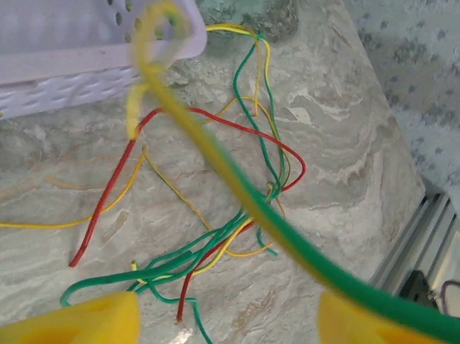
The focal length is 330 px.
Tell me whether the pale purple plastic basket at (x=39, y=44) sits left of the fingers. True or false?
True.

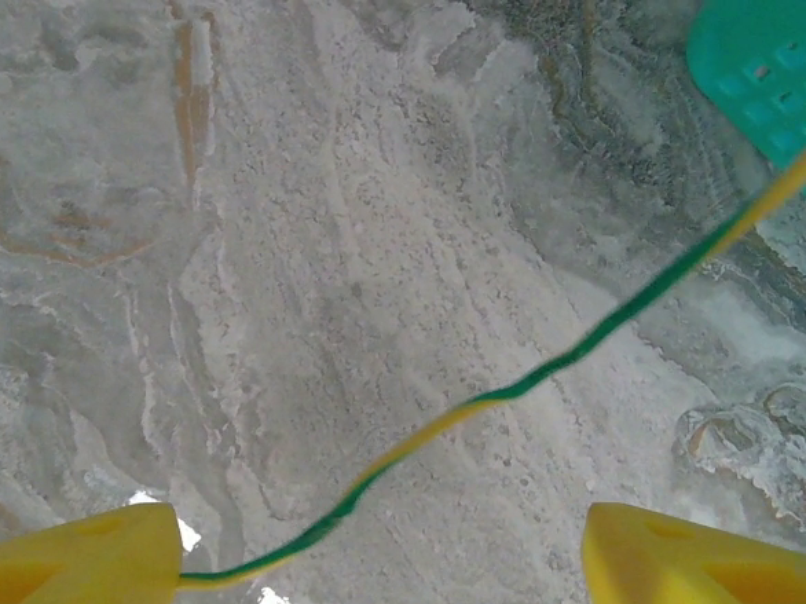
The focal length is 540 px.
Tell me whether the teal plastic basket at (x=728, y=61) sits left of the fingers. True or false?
False.

